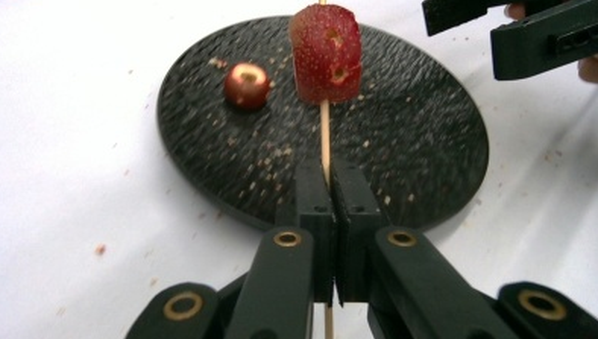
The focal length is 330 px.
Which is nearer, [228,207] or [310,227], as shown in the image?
[310,227]

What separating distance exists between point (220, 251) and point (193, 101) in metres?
0.098

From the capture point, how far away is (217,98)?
21.7 centimetres

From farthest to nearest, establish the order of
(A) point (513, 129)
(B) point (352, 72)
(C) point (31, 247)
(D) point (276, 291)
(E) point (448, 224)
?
(A) point (513, 129) > (E) point (448, 224) > (C) point (31, 247) > (B) point (352, 72) > (D) point (276, 291)

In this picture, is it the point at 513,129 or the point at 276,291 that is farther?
the point at 513,129

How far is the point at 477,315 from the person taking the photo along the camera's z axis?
0.161 ft

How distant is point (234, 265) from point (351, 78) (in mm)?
115

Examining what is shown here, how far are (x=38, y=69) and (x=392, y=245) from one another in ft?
0.924

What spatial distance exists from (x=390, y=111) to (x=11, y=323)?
9.22 inches

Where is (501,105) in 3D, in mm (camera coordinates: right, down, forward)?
(165, -52, 270)

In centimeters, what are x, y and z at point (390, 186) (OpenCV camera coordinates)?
(5.1, 0.9, 18.6)

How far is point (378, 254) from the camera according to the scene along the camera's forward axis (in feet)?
0.220

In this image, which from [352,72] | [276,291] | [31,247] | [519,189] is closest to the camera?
[276,291]

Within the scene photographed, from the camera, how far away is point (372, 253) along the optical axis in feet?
0.233

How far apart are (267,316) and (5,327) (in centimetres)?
15.0

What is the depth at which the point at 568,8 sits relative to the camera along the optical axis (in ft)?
0.476

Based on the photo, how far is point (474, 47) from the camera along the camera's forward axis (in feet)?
1.064

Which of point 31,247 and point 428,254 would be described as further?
point 31,247

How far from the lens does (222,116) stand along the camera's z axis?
207 millimetres

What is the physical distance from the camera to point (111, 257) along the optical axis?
0.157 metres

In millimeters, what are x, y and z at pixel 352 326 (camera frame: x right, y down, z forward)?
(24, 71, 151)

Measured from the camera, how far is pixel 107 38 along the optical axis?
266mm
